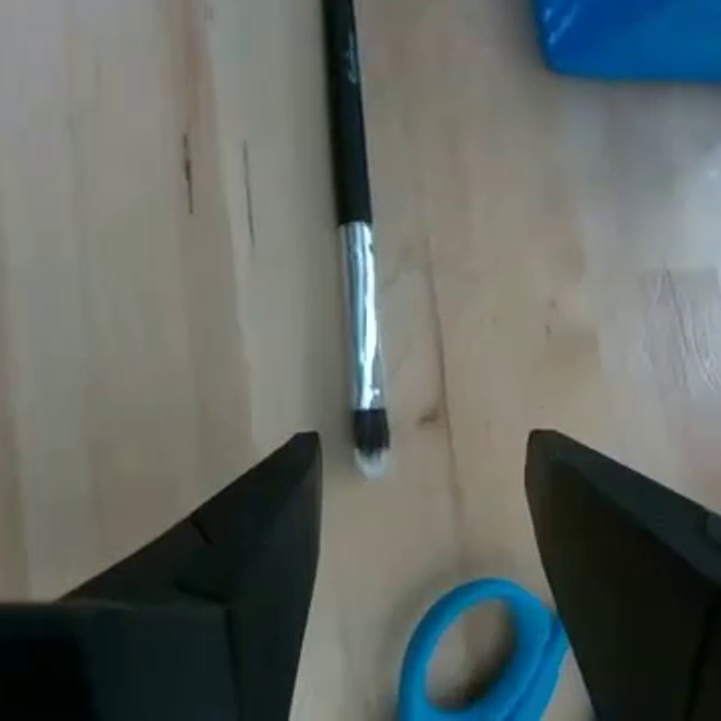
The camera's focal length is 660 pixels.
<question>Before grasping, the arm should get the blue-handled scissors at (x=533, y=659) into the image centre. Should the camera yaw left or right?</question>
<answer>right</answer>
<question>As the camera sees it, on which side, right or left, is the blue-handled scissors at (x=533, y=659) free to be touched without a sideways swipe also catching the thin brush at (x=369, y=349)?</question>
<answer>right</answer>
